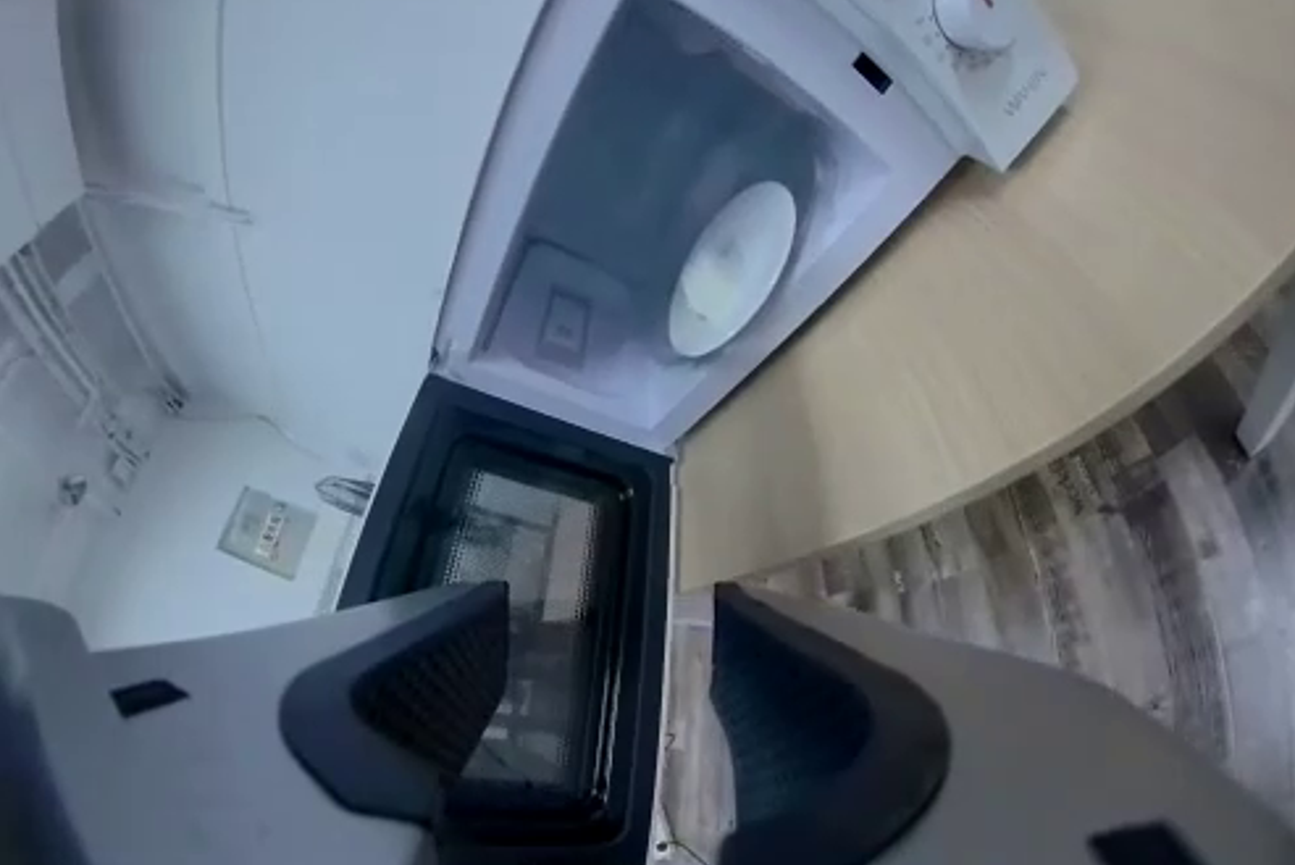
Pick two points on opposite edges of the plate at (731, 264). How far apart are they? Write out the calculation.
Real size ~ 15.0 cm
Edges: (689, 356), (776, 181)
Apparent size = sqrt((776 - 689)**2 + (356 - 181)**2) = 195 px
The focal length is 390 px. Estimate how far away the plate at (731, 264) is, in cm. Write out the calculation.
Depth = focal length * real size / apparent size = 390 * 15.0 / 195 = 30.0 cm
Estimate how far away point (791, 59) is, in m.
0.153
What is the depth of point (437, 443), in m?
0.277
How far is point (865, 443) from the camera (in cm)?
20.6
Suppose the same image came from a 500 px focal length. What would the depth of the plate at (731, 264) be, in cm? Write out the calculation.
Depth = focal length * real size / apparent size = 500 * 15.0 / 195 = 38.5 cm
